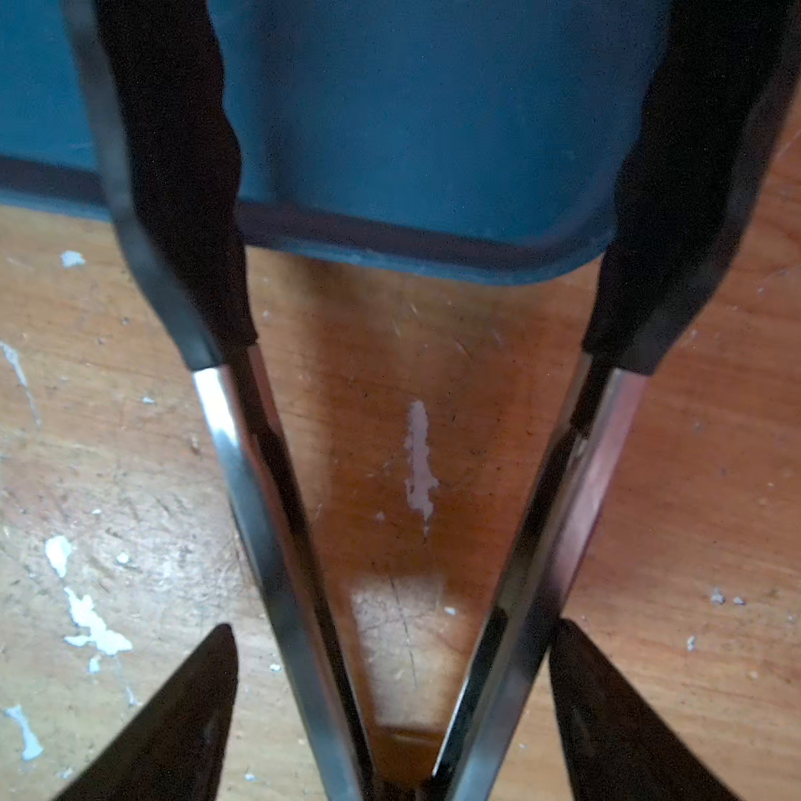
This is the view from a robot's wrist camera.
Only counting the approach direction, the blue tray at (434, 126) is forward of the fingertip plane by 5 centimeters.
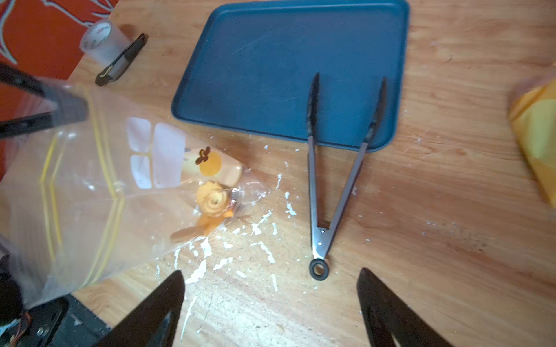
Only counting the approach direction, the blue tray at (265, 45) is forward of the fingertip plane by 37 centimeters.
